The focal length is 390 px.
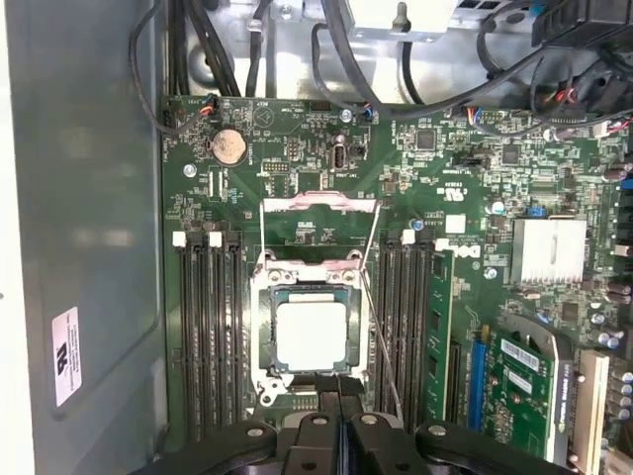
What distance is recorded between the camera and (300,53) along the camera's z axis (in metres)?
0.253

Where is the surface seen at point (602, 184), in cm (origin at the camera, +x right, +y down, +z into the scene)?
(19.9, -4.1, 26.8)

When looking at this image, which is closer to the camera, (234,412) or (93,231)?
(93,231)

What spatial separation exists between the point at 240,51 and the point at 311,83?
4.9 cm

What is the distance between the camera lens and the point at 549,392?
0.200 m

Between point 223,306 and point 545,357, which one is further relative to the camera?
point 223,306

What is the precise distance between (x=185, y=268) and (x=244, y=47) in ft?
0.480

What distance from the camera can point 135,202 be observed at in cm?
20.4

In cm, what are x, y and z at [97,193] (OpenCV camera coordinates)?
(-8.9, -2.0, 15.9)

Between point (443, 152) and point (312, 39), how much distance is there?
4.26 inches

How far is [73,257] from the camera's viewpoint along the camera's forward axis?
14.0 centimetres

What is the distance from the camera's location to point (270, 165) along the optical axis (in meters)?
0.244

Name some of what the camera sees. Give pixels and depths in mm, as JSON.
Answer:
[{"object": "cpu", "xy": [315, 334], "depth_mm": 250}]

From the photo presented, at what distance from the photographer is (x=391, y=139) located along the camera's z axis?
25.0 cm

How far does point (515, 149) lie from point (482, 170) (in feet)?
0.088

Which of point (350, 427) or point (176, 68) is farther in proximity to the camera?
point (176, 68)

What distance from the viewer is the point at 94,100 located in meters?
0.154

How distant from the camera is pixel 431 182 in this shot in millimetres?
256
